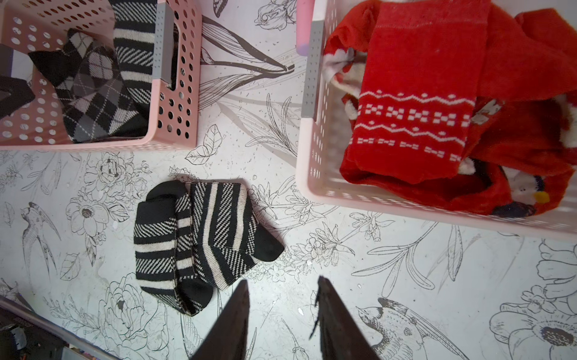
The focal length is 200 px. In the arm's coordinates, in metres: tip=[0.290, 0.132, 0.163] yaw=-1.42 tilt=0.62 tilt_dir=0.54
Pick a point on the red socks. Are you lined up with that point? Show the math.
Red socks: pixel (422, 93)
Spot straight below the gripper: (317, 234)
Offset right in the image: about 0.087 m
Offset up in the image: about 0.116 m
Image right, in the arm's axes = (cos(yaw), sin(yaw)) = (cos(-1.42), sin(-1.42)) = (0.150, -0.989)
Image up, in the arm's axes = (-sin(yaw), cos(yaw)) = (0.989, 0.150)
Move = offset right * image right + offset up * image up = 0.087 * (0.150, -0.989) + 0.116 * (0.989, 0.150) = (0.128, -0.069) m
New position = tip + move = (0.290, 0.132) + (0.128, -0.069) = (0.418, 0.063) m
Length of the move = sqrt(0.128^2 + (-0.069)^2) = 0.145 m
Lined up (within 0.02 m)? 0.145 >= 0.02, so no
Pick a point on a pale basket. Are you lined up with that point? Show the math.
Pale basket: pixel (312, 174)
Spot straight below the gripper: (317, 234)
Offset right in the image: about 0.002 m
Offset up in the image: about 0.061 m
Image right, in the arm's axes = (cos(yaw), sin(yaw)) = (cos(-1.42), sin(-1.42)) = (0.150, -0.989)
Image up, in the arm's axes = (-sin(yaw), cos(yaw)) = (0.989, 0.150)
Move = offset right * image right + offset up * image up = 0.002 * (0.150, -0.989) + 0.061 * (0.989, 0.150) = (0.061, 0.007) m
New position = tip + move = (0.290, 0.132) + (0.061, 0.007) = (0.351, 0.139) m
Length of the move = sqrt(0.061^2 + 0.007^2) = 0.061 m
Lined up (within 0.02 m)? 0.061 >= 0.02, so no
